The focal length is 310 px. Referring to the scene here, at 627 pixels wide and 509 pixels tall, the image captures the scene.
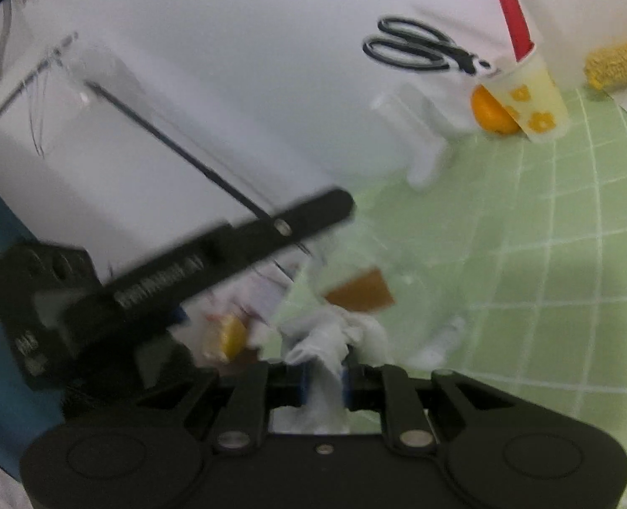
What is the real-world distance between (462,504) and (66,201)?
1043 mm

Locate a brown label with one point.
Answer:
(361, 294)

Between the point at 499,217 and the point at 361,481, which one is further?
the point at 499,217

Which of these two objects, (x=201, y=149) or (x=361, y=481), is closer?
(x=361, y=481)

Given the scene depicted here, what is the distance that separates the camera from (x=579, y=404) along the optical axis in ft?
0.280

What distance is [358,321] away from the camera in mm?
128

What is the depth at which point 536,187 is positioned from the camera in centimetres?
19.6

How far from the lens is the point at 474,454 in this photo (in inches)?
1.75

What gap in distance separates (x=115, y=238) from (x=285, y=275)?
1.686ft

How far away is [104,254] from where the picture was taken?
0.773 m

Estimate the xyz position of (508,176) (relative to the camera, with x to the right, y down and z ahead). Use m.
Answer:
(0.174, -0.073, 0.235)

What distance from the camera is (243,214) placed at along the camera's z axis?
0.867 meters

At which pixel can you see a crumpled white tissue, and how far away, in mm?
(327, 342), 111 mm

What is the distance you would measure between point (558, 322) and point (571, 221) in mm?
73

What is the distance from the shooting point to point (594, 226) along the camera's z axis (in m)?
0.130

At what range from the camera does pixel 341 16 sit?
300 millimetres

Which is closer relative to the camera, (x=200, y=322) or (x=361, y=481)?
(x=361, y=481)

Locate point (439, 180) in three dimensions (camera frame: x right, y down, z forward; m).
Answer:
(0.148, -0.090, 0.344)

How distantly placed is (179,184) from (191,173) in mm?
46
